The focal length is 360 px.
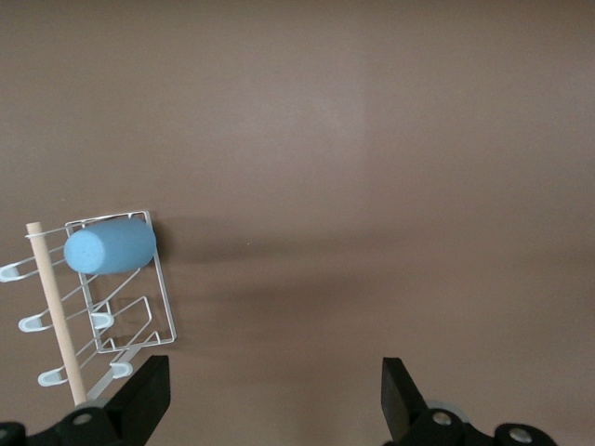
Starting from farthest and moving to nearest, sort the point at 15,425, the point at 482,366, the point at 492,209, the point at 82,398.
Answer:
the point at 482,366 > the point at 492,209 > the point at 82,398 > the point at 15,425

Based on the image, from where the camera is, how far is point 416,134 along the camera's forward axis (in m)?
0.57

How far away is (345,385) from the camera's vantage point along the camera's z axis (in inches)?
25.12

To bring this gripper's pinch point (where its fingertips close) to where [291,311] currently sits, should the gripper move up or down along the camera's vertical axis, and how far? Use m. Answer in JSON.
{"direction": "down", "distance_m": 0.082}

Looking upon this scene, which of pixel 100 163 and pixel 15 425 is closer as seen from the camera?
pixel 15 425

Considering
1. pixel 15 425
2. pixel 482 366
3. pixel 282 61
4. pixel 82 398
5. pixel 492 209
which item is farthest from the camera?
pixel 482 366

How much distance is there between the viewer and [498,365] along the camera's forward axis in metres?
0.64

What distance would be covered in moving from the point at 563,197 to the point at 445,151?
0.701 ft

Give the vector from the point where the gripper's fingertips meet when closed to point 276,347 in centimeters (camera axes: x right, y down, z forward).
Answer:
(-3.1, 14.8, 46.0)

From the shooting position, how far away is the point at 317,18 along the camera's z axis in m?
0.54

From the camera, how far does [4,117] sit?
0.56 meters

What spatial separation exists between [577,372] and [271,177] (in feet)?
2.11

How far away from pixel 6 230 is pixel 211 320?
36.3 cm

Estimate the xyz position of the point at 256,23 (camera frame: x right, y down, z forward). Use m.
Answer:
(-0.067, -0.305, 0.537)

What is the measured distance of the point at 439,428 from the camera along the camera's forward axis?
9.9 centimetres

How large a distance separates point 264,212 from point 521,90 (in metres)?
0.45

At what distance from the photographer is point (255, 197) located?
580mm

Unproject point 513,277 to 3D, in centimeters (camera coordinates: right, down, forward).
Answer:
(36.2, 8.6, 60.8)

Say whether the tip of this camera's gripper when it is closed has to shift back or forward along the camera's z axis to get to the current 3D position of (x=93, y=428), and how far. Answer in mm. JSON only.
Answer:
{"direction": "back", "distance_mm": 65}

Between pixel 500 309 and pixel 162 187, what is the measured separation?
1.985 feet

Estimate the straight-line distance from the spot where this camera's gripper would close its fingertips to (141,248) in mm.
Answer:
412

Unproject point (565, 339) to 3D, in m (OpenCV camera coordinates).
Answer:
(0.467, 0.198, 0.628)

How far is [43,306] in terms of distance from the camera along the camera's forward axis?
0.61 metres

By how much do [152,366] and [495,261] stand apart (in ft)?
1.99

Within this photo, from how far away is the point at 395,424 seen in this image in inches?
5.11

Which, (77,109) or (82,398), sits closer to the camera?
(82,398)

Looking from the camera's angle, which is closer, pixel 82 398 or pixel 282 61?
pixel 82 398
